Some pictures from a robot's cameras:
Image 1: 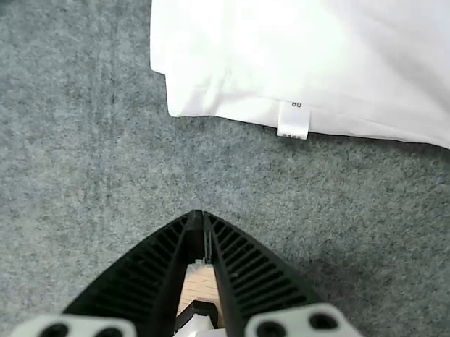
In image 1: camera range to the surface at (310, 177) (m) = 0.18
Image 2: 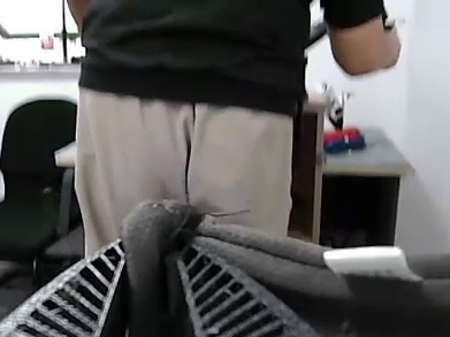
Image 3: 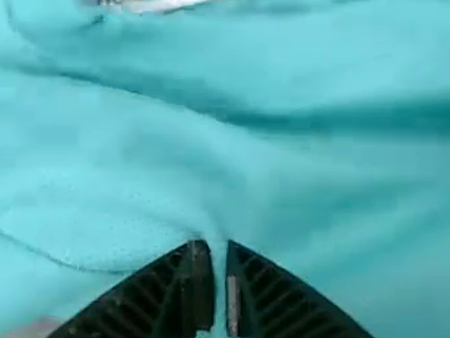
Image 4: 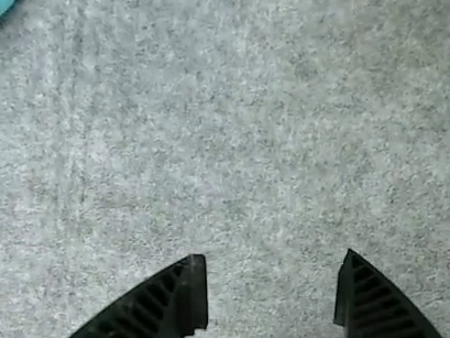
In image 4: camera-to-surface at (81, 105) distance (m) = 0.22
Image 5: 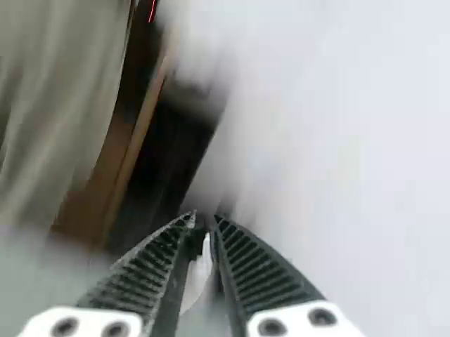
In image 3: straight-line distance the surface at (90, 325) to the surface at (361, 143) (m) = 0.08
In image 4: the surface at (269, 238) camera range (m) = 0.24
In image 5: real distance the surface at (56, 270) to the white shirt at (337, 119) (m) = 0.54
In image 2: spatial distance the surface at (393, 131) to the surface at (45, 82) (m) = 1.43
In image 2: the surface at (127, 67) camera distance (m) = 0.59
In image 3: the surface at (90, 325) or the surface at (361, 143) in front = surface at (90, 325)
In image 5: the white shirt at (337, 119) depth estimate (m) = 0.62
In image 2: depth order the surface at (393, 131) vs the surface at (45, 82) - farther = surface at (45, 82)
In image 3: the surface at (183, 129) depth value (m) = 0.15
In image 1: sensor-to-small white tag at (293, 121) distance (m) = 0.16
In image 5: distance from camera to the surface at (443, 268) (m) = 0.43
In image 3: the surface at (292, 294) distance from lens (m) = 0.11
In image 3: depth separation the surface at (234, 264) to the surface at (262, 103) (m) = 0.02
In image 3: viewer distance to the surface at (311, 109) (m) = 0.15
